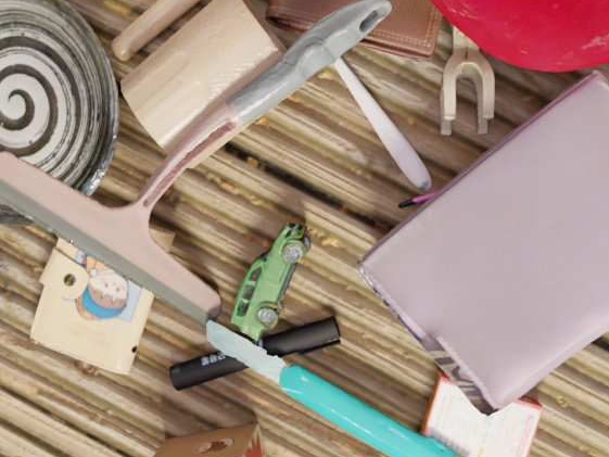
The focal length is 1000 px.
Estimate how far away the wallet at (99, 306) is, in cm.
75.0
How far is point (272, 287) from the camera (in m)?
0.703
